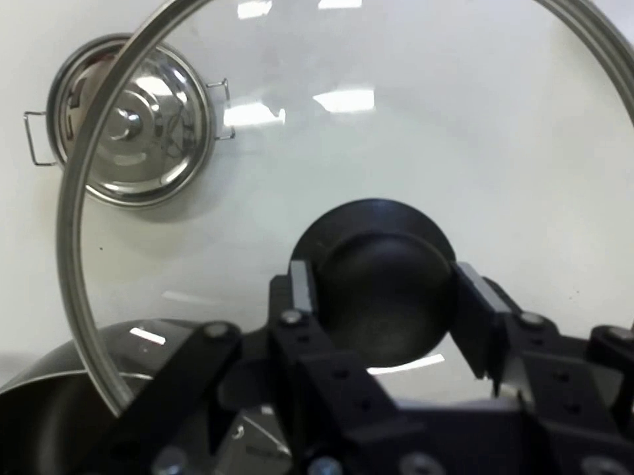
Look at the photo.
[request] Let me know the depth of the point at (x=203, y=177). No need to be exact. Write numbers in words.
[reply] thirty-two centimetres
[request] Let me know the depth of the point at (x=42, y=264). No need to be exact. Write numbers in words.
[reply] thirty-four centimetres
[request] Let me know the depth of the point at (x=206, y=98). No need to be exact. Write numbers in words.
[reply] twenty-eight centimetres
[request] Let me know the depth of the point at (x=399, y=380). No need to be exact. Write numbers in words.
[reply] thirty-five centimetres
[request] Let me know the depth of the point at (x=297, y=176). No need to be exact. Write numbers in words.
[reply] thirty-two centimetres
[request] Let me know the depth of the point at (x=403, y=437). No need to be exact. Write numbers in words.
[reply] eight centimetres
[request] distance camera the point at (x=415, y=272)
No need to be exact. Write numbers in words.
[reply] sixteen centimetres
